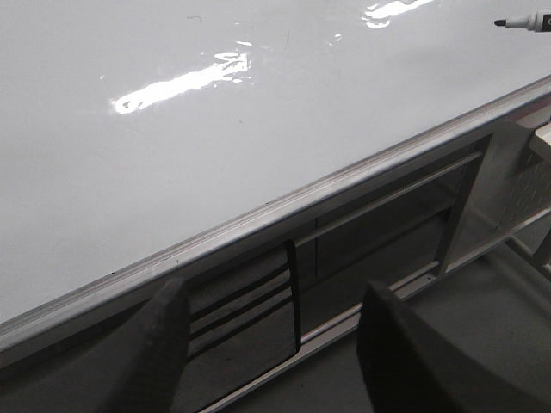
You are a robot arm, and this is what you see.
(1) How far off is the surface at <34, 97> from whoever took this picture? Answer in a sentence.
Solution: As far as I can tell, the surface at <34, 97> is 29.5 centimeters from the camera.
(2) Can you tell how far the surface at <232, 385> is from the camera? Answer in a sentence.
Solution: The distance between the lens and the surface at <232, 385> is 63.4 centimeters.
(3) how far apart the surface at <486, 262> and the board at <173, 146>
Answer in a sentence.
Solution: From the surface at <486, 262> to the board at <173, 146> it is 120.8 centimeters.
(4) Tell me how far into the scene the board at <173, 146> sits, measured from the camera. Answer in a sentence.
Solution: In camera coordinates, the board at <173, 146> has a depth of 33.4 centimeters.
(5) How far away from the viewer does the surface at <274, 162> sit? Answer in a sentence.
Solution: The range from the camera to the surface at <274, 162> is 36.8 centimeters.
